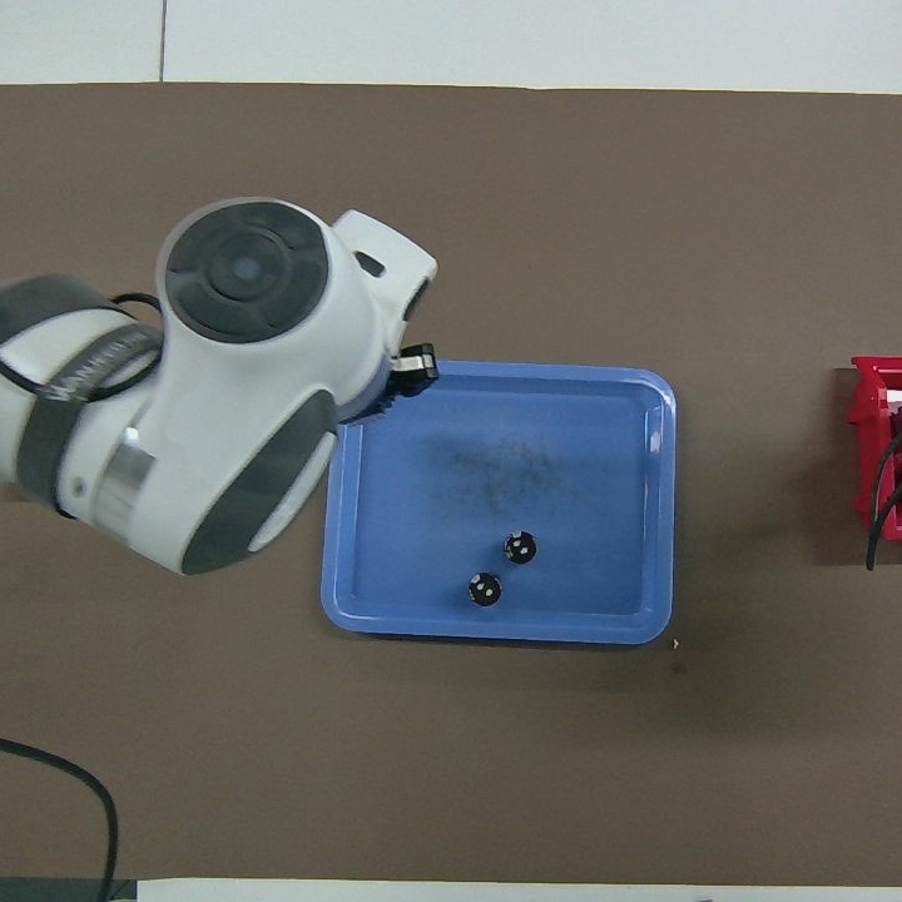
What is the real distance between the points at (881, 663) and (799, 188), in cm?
48.6
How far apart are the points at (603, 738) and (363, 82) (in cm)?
71.1
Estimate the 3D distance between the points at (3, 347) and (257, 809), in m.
0.596
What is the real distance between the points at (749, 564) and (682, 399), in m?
0.176
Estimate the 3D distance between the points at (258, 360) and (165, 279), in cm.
4.9
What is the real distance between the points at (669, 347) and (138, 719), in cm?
63.2
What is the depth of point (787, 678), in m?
0.837
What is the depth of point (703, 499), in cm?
85.2
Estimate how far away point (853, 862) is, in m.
0.812
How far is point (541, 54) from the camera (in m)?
0.911
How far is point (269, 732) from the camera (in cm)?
82.9
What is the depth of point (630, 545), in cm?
84.6
